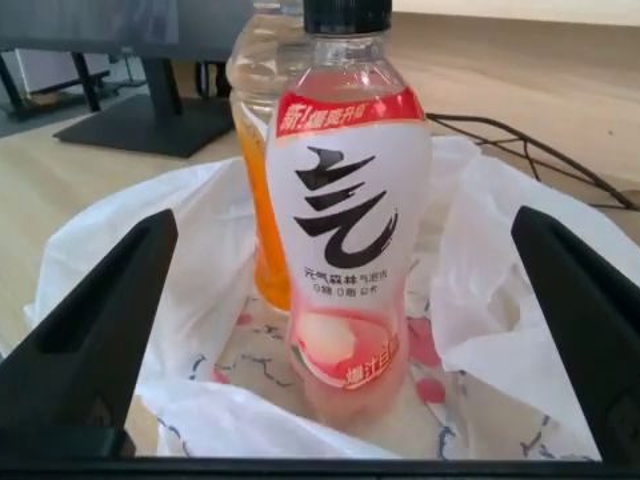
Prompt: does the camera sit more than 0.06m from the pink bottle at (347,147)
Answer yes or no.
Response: yes

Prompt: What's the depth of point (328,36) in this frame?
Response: 0.131m

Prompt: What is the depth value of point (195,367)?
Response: 0.227m

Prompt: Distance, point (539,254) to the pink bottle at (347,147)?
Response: 0.062m

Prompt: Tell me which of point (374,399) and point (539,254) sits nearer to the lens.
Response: point (539,254)

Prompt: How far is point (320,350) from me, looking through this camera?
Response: 0.198m

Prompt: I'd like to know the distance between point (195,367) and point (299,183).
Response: 0.133m

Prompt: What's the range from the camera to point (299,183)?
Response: 0.143m

